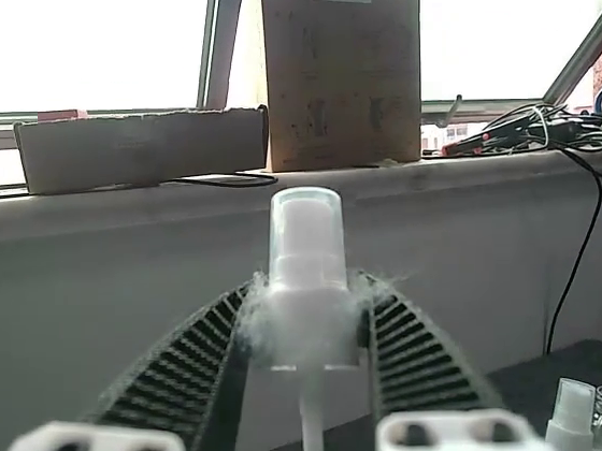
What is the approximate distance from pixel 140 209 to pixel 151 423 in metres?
0.341

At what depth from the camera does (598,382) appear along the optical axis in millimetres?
602

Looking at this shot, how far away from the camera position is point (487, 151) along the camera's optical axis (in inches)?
26.37

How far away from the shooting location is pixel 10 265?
37.9 centimetres

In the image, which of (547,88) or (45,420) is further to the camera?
(547,88)

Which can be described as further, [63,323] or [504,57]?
[504,57]

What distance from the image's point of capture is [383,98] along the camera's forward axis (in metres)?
0.557

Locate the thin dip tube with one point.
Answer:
(312, 445)

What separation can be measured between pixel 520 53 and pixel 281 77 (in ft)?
2.475

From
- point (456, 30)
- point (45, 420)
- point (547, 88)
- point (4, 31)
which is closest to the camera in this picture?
point (45, 420)

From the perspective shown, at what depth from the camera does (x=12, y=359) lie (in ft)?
1.258

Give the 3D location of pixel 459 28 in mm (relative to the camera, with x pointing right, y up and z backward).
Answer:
(308, 383, -950)

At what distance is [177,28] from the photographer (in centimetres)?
73.8

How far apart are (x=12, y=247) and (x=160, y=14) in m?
0.463

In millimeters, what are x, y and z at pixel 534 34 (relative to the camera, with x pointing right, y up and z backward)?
(493, 402, -1035)

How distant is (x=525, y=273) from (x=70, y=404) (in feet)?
1.838

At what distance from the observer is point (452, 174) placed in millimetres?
568

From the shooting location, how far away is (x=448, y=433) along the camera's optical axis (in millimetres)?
78
